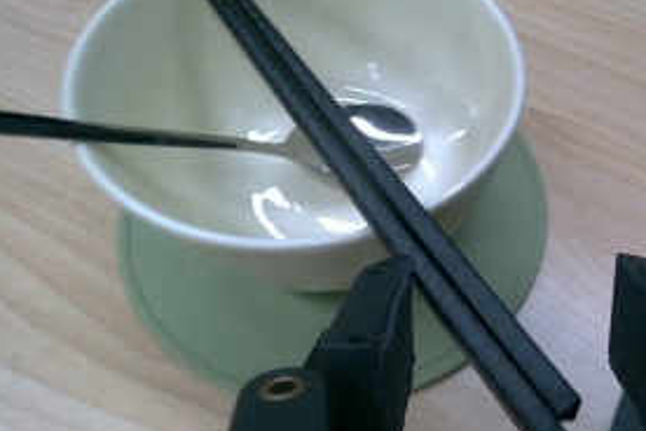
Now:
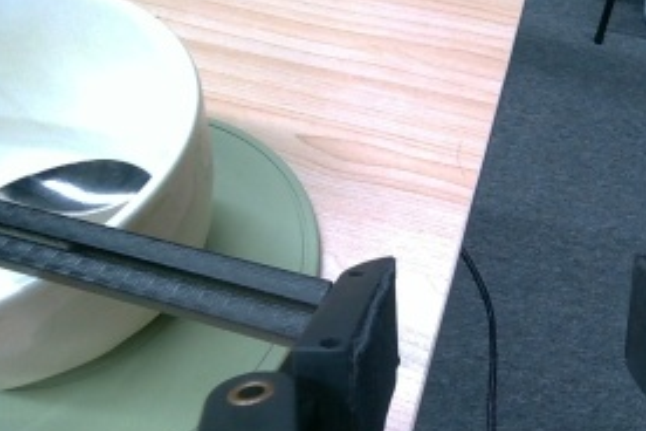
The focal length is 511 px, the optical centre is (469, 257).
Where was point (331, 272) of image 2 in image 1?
[554, 252]
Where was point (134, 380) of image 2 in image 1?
hidden
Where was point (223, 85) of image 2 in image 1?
hidden
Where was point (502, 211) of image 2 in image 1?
hidden
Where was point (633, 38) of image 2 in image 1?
out of view
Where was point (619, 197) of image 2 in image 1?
out of view
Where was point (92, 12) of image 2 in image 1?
out of view
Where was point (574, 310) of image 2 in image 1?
out of view
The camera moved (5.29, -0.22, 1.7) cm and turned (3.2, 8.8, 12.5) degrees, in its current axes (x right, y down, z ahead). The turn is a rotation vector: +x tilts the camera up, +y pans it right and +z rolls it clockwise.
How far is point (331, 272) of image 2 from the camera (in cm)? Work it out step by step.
Same point in image 1: (554, 252)
Lens distortion: small
With the camera's turn undone = (554, 252) rotated by (-3.2, -8.8, -12.5) degrees = (475, 271)
Shift in x = 475 - 331 = 144 px
Pixels from centre = 475 - 469 = 6 px
Depth = (focal length × move right - pixels from centre × move ahead) / shift = (511 × 5.29 - 6 × 1.7) / 144 = (2703.19 - 10.2) / 144 = 2692.99 / 144 = 18.7 cm
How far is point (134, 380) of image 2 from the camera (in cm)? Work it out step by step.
Same point in image 1: hidden, so can't triangulate
Depth by eye ≈ 15.3 cm
